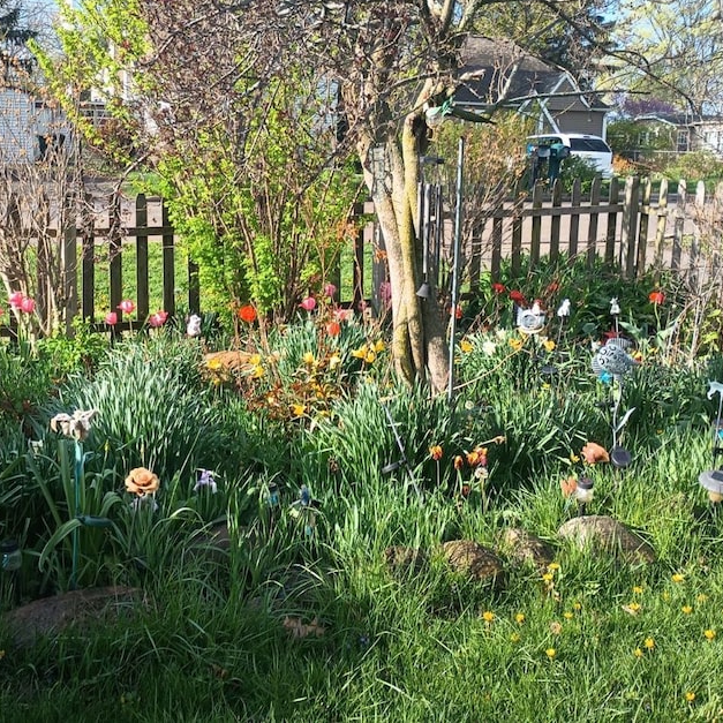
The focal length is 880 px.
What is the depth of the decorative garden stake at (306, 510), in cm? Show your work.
Edge pixels: (299, 489), (315, 534)
Physical span ≈ 17.1 cm
Apparent span = √((315 - 299)² + (534 - 489)²) = 48 px
Distance from the camera = focal length · physical span / apparent span = 880 · 17.1 / 48 = 313.5 cm
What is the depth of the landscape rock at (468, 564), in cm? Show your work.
Edge pixels: (441, 546), (503, 575)
Physical span ≈ 22.9 cm
Apparent span = √((503 - 441)² + (575 - 546)²) = 68 px
Distance from the camera = focal length · physical span / apparent span = 880 · 22.9 / 68 = 296.4 cm
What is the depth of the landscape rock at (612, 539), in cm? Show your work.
Edge pixels: (557, 529), (655, 554)
Physical span ≈ 35.9 cm
Apparent span = √((655 - 557)² + (554 - 529)²) = 101 px
Distance from the camera = focal length · physical span / apparent span = 880 · 35.9 / 101 = 312.8 cm
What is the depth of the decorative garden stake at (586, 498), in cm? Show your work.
Edge pixels: (584, 476), (584, 514)
Physical span ≈ 14.2 cm
Apparent span = 514 - 476 = 38 px
Distance from the camera = focal length · physical span / apparent span = 880 · 14.2 / 38 = 328.8 cm
